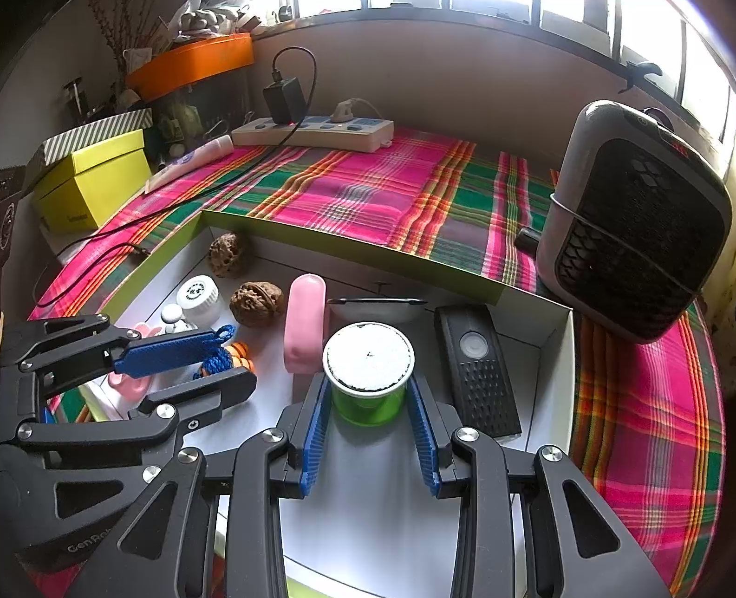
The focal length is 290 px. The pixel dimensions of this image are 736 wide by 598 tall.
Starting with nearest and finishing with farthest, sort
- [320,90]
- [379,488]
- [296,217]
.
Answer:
[379,488]
[296,217]
[320,90]

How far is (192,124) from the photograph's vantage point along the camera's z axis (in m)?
0.374

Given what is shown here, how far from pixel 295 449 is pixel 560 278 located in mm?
163

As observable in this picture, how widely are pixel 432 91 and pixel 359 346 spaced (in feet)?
1.442

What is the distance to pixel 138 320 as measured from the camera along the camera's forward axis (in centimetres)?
14.6

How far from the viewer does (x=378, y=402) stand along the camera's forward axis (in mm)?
100

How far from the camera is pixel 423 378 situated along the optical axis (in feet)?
0.358

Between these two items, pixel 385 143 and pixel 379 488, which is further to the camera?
pixel 385 143

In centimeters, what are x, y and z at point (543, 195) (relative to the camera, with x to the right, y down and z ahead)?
(19.2, -11.5, 25.7)

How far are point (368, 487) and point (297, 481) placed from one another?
0.161ft

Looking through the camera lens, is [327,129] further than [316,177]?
Yes

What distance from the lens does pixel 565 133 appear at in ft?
0.988

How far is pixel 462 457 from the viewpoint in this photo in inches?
2.77

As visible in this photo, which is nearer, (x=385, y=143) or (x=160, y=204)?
(x=160, y=204)

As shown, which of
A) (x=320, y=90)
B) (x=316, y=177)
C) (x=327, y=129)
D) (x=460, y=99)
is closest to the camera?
(x=316, y=177)

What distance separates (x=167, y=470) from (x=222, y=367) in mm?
67

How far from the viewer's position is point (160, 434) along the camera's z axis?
6.7 cm

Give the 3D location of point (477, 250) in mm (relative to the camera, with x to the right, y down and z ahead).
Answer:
(75, -34, 186)

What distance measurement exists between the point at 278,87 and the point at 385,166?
0.200m

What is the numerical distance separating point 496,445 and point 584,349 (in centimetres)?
11.4

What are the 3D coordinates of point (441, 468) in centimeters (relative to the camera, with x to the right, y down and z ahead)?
(2.1, 4.7, 6.7)

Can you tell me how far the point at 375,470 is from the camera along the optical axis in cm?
10.3

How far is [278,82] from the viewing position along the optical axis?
302mm
